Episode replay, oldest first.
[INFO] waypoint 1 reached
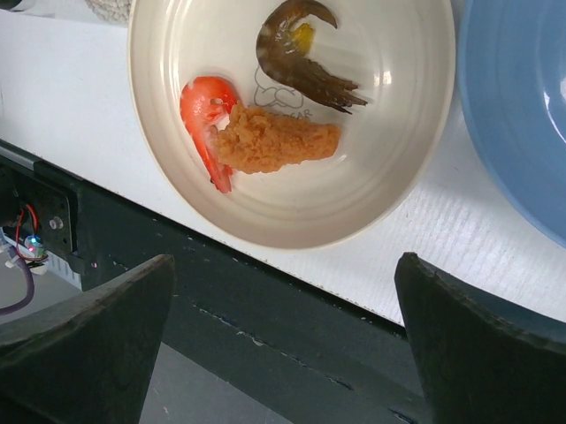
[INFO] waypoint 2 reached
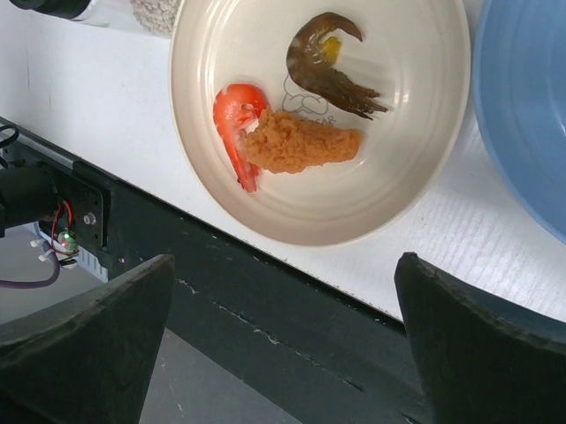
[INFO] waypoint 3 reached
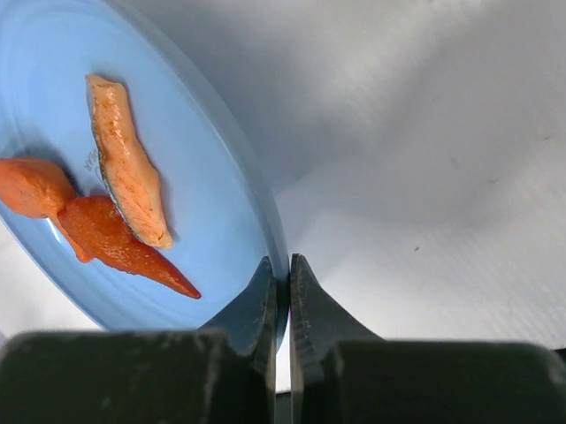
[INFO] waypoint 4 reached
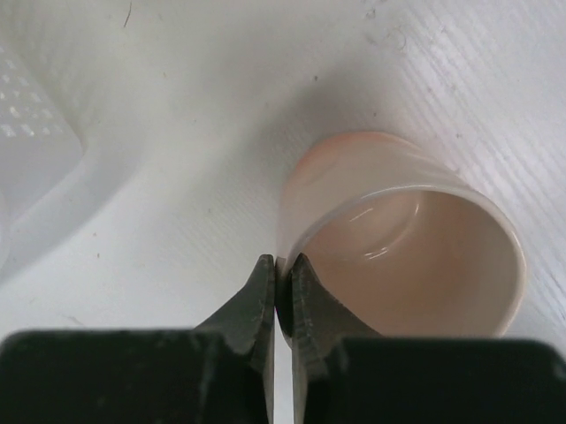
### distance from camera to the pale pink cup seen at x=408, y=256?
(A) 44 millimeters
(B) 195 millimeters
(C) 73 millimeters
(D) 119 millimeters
B

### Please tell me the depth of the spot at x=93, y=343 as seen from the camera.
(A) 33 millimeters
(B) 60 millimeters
A

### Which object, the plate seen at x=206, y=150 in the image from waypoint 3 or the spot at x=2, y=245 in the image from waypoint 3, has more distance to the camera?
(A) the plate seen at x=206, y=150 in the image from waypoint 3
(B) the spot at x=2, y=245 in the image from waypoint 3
B

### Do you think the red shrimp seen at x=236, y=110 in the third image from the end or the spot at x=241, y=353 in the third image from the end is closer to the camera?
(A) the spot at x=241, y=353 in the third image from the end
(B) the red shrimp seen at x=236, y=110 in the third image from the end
B

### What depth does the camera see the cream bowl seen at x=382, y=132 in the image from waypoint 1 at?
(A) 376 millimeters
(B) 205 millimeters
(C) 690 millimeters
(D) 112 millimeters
B

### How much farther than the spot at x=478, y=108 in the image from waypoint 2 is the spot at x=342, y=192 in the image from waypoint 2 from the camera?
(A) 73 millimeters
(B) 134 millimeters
A

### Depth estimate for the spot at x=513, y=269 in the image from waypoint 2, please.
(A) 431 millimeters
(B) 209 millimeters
B

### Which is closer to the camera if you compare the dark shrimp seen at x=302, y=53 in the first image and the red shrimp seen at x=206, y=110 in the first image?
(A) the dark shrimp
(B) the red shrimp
A

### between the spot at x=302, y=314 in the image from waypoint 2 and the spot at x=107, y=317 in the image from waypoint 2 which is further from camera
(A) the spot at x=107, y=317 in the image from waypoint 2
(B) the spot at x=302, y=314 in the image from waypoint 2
B

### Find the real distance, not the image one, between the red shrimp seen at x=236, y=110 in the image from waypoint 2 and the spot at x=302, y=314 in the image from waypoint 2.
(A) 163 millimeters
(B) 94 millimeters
A

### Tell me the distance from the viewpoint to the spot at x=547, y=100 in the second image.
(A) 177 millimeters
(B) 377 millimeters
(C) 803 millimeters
A

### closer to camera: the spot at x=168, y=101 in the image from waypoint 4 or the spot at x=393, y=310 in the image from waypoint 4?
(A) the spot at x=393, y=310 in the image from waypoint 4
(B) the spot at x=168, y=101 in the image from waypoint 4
A

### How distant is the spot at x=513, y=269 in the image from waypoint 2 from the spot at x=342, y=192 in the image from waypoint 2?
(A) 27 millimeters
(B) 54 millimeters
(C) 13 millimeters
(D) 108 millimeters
D

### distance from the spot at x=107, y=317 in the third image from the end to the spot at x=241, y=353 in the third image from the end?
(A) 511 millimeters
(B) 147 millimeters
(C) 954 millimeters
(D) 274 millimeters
D

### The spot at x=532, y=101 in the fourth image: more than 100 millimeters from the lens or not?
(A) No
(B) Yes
B

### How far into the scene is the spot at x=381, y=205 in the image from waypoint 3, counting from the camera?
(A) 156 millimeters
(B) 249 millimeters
A

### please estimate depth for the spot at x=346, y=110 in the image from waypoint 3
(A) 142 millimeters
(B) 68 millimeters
A

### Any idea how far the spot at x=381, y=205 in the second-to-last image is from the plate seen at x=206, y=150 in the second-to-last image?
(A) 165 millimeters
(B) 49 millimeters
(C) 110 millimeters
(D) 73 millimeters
D

